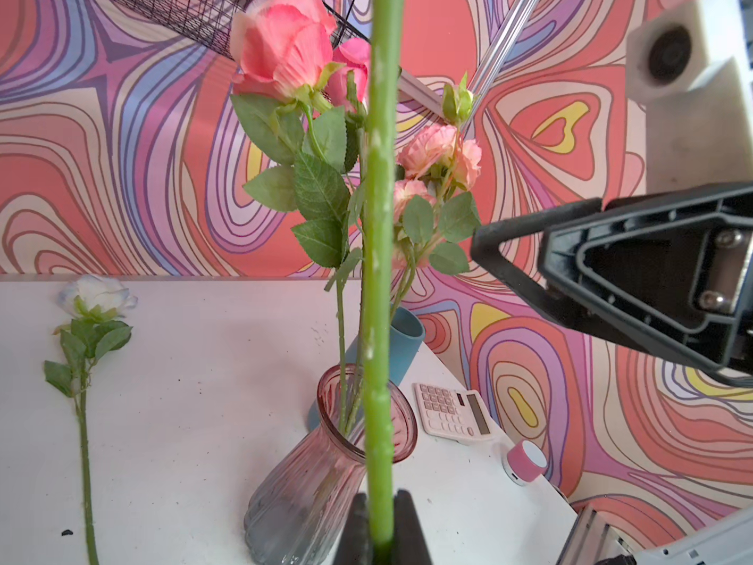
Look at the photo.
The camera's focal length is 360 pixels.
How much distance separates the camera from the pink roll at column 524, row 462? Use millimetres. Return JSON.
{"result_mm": 663}
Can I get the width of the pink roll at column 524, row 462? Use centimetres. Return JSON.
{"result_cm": 8}
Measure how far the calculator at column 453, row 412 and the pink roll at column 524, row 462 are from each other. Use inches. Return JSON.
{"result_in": 6}
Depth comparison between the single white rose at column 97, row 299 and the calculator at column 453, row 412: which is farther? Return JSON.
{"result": "calculator"}
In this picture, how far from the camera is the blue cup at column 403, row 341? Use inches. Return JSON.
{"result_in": 17}
